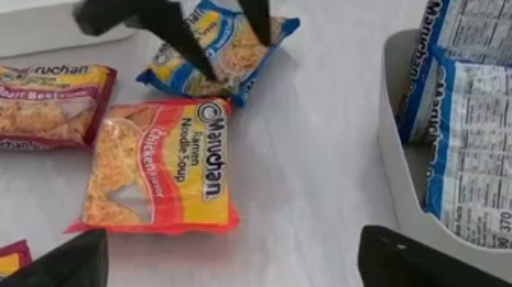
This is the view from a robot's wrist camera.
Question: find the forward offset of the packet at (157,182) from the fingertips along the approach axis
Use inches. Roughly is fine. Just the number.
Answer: 9

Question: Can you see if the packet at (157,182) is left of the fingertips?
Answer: yes

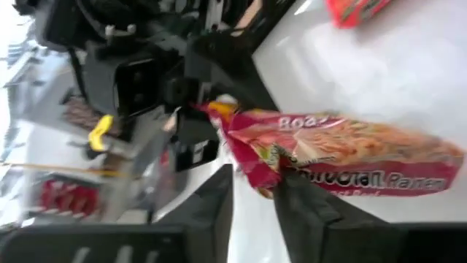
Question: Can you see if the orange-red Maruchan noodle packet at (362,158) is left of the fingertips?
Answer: no

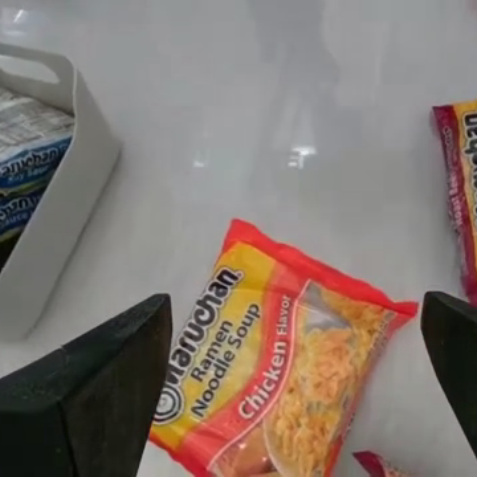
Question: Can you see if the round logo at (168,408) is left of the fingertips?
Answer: yes

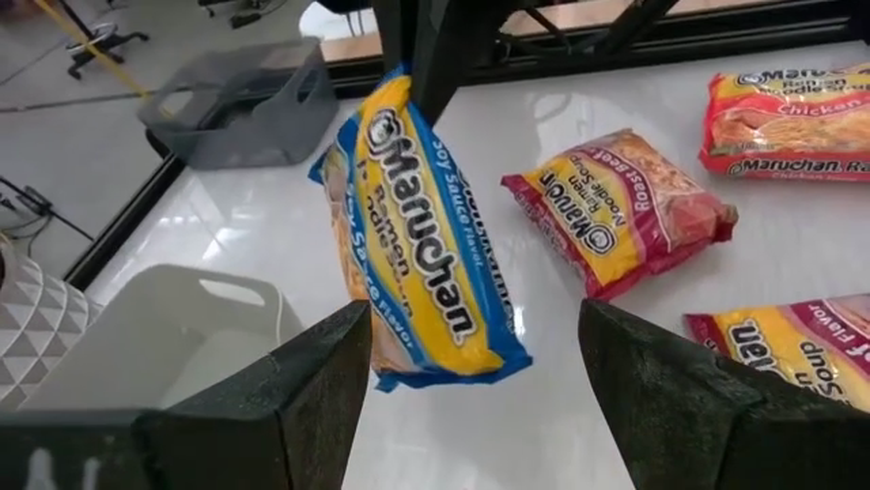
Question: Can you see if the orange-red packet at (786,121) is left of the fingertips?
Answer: no

